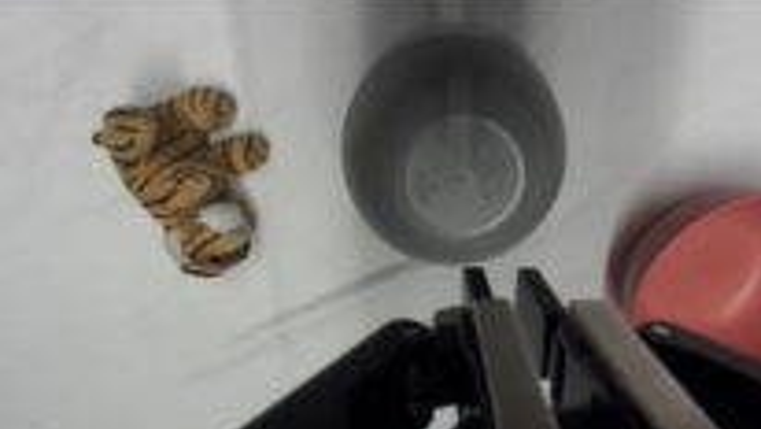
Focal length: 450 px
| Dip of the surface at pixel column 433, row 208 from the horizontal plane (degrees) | 3° |
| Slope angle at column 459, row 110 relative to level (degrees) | 24° |
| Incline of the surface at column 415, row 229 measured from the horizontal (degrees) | 28° |
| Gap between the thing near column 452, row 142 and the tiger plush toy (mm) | 63 mm |
